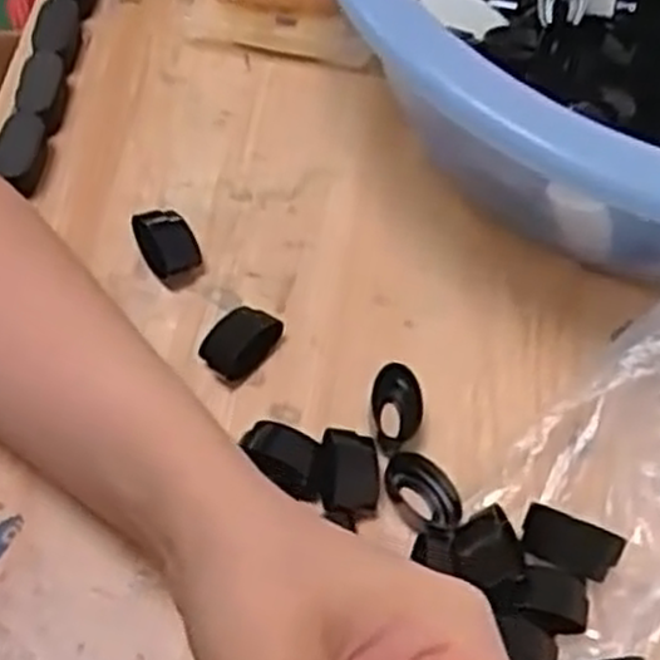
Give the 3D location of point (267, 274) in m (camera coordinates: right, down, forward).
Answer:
(-0.028, -0.024, 0.412)

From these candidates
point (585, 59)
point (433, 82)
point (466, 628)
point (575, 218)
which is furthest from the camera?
point (585, 59)

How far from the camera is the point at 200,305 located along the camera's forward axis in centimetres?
40.0

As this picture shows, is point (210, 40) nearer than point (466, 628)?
No

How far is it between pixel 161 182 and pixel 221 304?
7.2cm

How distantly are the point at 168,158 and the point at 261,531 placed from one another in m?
0.246

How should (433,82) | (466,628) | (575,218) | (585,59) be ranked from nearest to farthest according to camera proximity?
(466,628), (433,82), (575,218), (585,59)

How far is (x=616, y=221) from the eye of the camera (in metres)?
0.368

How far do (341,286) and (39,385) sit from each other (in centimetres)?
16.7

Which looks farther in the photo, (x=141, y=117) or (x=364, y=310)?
(x=141, y=117)

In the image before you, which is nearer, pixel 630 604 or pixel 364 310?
pixel 630 604

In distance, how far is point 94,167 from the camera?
43.4cm

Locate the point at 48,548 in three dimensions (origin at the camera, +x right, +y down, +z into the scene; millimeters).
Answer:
(-107, 83, 337)

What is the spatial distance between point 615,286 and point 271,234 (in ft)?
0.490

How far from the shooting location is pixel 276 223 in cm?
42.6

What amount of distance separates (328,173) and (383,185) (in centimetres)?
2.6

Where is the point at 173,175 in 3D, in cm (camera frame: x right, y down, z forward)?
(-7.3, -7.2, 43.3)

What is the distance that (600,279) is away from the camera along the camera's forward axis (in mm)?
420

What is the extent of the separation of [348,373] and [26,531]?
144 millimetres

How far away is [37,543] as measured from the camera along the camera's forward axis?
337 millimetres

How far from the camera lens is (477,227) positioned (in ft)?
1.440

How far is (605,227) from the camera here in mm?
377

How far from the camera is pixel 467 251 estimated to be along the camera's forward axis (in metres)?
0.431
